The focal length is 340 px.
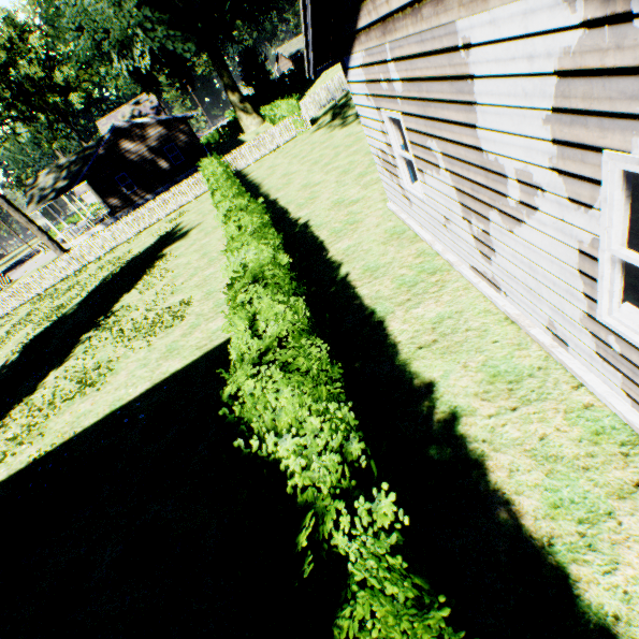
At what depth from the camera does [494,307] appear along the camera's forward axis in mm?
5259

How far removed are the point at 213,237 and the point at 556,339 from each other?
1435cm

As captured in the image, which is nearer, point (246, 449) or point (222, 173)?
point (246, 449)

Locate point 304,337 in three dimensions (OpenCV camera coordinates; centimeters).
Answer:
(-18, 22, 416)

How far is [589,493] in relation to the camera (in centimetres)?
311

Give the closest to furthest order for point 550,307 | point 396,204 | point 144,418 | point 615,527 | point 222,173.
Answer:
point 615,527 → point 550,307 → point 144,418 → point 396,204 → point 222,173

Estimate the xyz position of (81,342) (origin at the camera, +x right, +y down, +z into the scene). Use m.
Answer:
(-8.98, 0.87, 13.19)

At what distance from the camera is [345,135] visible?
1875 centimetres

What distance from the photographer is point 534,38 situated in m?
2.41

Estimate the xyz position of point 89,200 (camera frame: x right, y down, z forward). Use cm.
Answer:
(-4178, -2165, 6408)

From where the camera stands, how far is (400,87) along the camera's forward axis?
5081 millimetres

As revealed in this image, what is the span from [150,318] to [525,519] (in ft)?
38.0

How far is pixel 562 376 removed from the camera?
401 centimetres

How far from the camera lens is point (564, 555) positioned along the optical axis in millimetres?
2883

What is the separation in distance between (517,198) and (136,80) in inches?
1836

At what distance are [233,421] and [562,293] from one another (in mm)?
3604

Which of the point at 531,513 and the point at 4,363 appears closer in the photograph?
the point at 531,513

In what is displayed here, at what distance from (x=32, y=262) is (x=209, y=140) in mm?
29860

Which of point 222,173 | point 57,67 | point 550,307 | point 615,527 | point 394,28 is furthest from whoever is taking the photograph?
point 57,67

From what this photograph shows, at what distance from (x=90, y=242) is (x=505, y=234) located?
27.6 meters

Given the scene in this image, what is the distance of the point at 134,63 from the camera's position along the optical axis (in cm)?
3290

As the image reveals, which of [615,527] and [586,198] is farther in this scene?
[615,527]

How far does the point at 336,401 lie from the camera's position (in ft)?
10.8
